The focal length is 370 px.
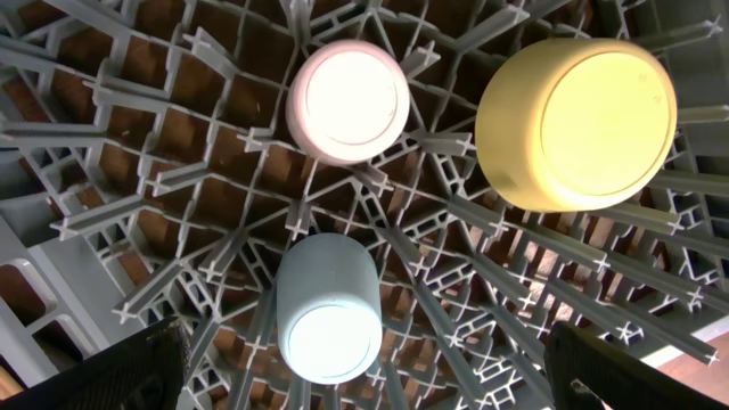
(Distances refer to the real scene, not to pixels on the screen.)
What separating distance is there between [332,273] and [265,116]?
5.18 inches

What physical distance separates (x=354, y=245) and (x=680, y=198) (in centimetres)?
29.6

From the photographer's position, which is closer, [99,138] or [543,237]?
[99,138]

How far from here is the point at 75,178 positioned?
26.5cm

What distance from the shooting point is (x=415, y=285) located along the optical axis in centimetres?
30.4

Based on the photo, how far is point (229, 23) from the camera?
0.260m

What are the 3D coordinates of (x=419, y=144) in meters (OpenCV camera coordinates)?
(0.042, -0.043, 0.267)

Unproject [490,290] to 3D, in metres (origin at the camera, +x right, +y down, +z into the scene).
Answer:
(0.111, 0.075, 0.317)

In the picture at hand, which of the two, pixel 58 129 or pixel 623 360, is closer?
pixel 623 360

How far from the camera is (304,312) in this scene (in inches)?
7.78

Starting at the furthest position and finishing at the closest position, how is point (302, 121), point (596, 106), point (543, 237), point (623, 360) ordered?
point (543, 237) → point (596, 106) → point (302, 121) → point (623, 360)

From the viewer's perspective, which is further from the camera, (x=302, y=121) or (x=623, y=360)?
(x=302, y=121)

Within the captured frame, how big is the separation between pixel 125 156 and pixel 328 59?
0.614ft

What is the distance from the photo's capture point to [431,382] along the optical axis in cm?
32.0

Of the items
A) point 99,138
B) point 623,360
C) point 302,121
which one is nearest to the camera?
point 623,360

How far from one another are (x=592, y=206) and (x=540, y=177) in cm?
4.1

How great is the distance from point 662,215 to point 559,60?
0.428 feet

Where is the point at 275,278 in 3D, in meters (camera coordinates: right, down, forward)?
(-0.067, 0.058, 0.288)

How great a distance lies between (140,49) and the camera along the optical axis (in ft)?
0.848

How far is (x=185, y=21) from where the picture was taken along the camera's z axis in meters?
0.254

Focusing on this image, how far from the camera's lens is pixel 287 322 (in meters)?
0.201

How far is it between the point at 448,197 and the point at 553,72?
0.120 m

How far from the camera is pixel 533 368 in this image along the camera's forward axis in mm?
302
